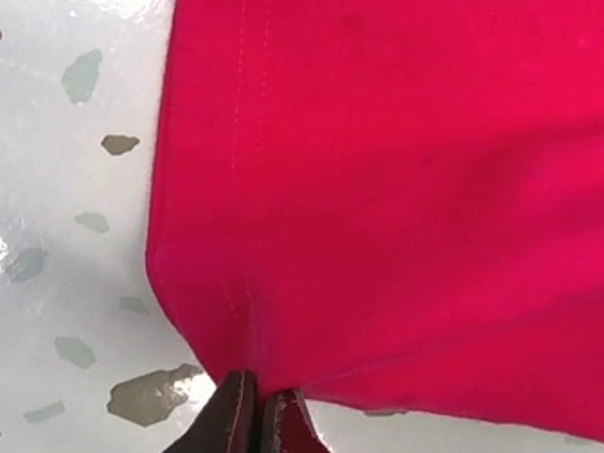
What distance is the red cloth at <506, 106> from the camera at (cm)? Approximately 19.6 centimetres.
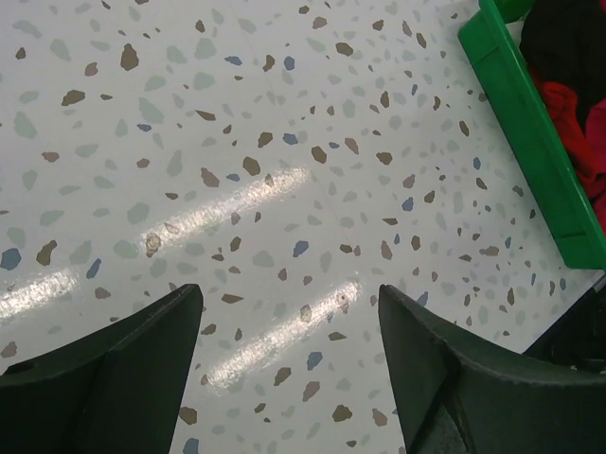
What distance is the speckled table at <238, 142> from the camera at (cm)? Approximately 34.0 centimetres.
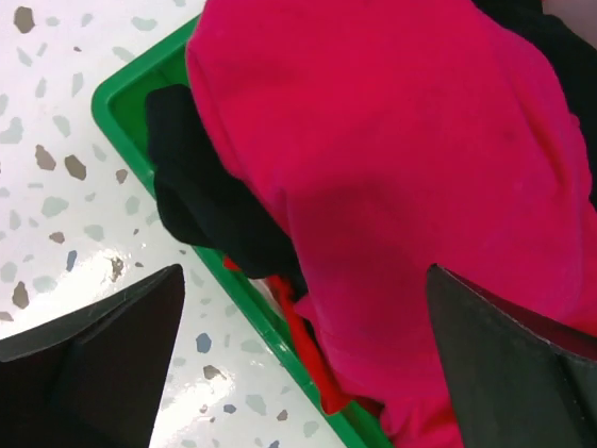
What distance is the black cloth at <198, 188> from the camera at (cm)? Approximately 19.2 centimetres.
